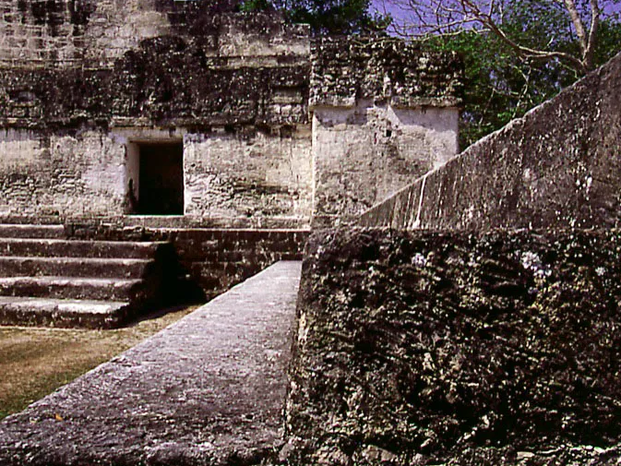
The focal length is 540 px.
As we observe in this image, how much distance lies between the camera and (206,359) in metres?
1.65

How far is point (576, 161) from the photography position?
1.08 meters

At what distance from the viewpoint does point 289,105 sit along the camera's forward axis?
7.67 meters

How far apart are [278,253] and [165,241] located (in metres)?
1.45

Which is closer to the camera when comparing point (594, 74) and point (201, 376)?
point (594, 74)

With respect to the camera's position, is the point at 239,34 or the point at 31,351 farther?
the point at 239,34

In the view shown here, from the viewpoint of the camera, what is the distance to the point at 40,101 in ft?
26.3

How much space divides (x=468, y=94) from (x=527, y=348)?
48.3 feet

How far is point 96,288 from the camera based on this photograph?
5.79 meters

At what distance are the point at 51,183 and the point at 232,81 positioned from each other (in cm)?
316

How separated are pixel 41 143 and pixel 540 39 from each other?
11.7 m

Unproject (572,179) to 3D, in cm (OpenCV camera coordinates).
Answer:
(53, -11, 109)

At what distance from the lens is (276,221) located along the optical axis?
711cm

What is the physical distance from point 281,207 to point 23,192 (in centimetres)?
399

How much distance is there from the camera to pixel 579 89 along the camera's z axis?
43.3 inches

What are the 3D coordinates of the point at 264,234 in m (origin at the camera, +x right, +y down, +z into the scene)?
(-0.57, 0.02, 6.67)

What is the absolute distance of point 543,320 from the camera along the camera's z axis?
0.79 metres

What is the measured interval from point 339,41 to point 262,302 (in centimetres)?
480

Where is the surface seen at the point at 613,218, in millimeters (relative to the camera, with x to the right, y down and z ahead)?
(499, -24, 891)

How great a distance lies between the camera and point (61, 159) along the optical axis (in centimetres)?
809

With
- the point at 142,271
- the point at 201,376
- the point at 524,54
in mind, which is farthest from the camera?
the point at 524,54

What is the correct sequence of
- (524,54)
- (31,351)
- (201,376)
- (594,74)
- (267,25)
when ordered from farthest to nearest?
(267,25), (524,54), (31,351), (201,376), (594,74)

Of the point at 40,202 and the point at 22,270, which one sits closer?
the point at 22,270
